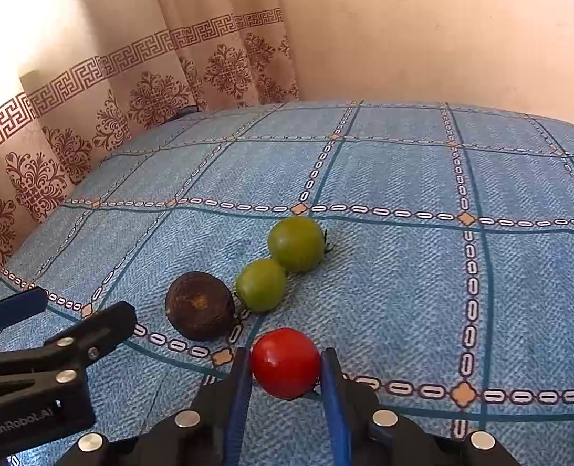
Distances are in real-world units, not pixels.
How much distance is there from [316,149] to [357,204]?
108mm

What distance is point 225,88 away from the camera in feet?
2.42

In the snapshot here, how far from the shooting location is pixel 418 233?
0.21 m

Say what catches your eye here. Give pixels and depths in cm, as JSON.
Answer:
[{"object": "dark avocado", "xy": [200, 304], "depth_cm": 17.1}, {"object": "red tomato", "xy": [285, 361], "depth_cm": 11.1}]

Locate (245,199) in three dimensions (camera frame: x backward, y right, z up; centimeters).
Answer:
(-27.9, -3.6, 3.0)

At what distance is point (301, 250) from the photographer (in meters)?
0.19

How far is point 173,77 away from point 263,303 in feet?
1.91

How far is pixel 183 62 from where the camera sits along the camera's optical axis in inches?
23.27

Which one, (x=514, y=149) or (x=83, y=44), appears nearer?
(x=514, y=149)

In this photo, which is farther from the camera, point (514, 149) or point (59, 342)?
point (514, 149)

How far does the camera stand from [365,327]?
161 mm

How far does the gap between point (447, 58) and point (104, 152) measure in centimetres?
96.2

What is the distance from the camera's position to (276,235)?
19.4 centimetres

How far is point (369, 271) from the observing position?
7.54 inches

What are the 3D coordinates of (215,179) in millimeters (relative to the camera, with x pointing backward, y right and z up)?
(-309, -70, 54)

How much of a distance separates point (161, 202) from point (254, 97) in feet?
1.82

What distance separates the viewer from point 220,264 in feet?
0.73

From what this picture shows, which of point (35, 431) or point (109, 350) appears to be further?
point (109, 350)
